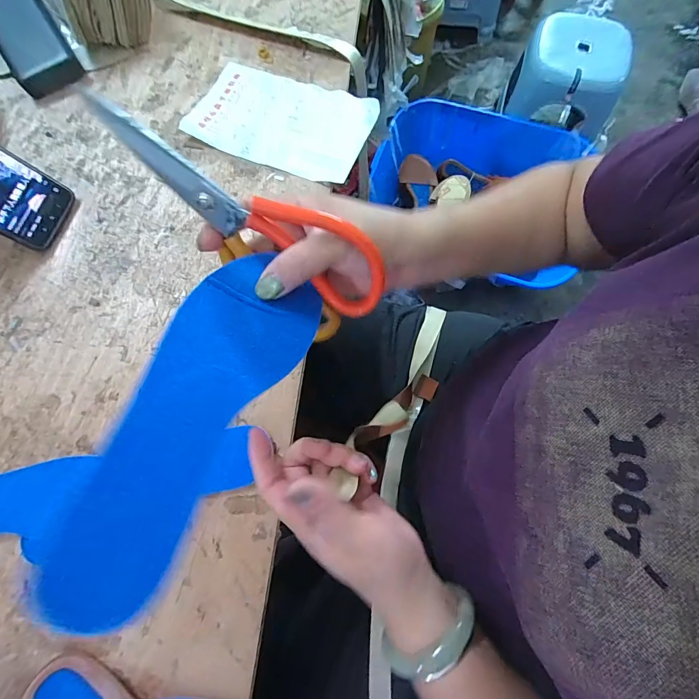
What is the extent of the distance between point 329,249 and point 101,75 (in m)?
0.484

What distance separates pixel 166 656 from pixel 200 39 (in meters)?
0.682

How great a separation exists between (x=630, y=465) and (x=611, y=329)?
69 mm

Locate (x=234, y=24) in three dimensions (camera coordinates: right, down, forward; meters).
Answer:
(-0.150, -0.423, 0.495)

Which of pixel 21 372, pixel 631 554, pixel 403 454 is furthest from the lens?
pixel 403 454

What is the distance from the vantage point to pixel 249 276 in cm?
24.0

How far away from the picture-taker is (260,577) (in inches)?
12.29

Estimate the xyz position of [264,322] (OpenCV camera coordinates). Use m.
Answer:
(-0.052, -0.017, 0.235)

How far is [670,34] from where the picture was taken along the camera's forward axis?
1.375 meters

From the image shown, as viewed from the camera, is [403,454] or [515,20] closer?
[403,454]

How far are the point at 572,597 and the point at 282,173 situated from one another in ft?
1.450

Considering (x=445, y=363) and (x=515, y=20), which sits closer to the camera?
(x=445, y=363)

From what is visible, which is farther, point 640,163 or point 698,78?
point 698,78

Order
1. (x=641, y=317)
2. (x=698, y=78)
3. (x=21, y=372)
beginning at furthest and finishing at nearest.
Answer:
(x=698, y=78) > (x=21, y=372) > (x=641, y=317)

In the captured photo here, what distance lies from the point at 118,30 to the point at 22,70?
12.5 centimetres

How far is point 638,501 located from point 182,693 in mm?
346

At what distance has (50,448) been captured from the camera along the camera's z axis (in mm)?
348

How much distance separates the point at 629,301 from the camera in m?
0.201

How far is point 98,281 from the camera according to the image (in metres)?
0.398

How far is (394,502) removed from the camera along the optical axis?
1.499 ft

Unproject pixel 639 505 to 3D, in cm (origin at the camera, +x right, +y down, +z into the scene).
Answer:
(12.6, 6.8, 16.5)

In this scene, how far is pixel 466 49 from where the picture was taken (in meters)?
1.413

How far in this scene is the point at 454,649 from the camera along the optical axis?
0.803 feet
